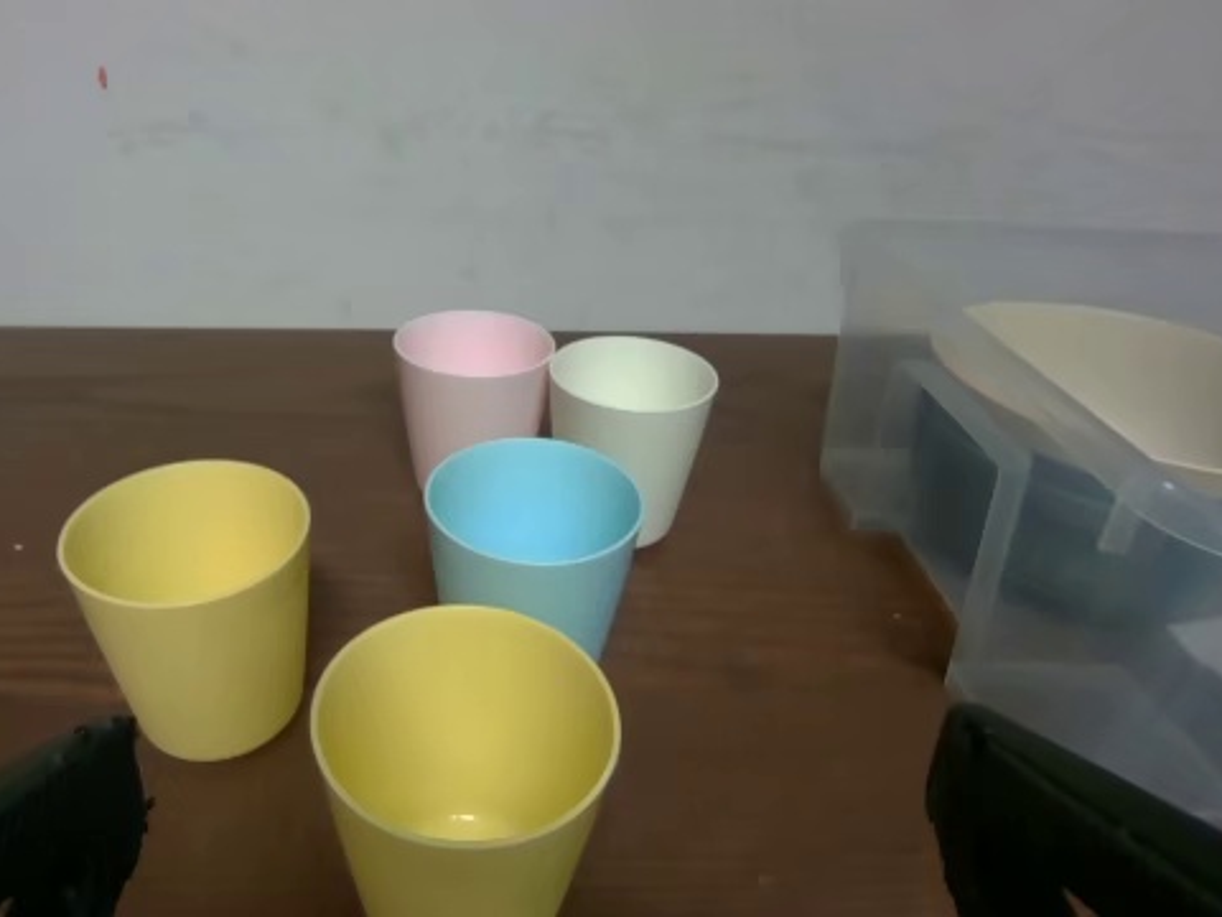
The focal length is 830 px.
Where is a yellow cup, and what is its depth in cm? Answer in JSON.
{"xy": [184, 556], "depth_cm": 29.4}
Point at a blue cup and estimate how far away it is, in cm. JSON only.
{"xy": [533, 505], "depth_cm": 32.2}
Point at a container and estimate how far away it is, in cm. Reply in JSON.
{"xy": [1129, 582], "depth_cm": 23.1}
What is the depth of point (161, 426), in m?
0.475
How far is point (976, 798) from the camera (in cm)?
7.3
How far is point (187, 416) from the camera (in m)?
0.488
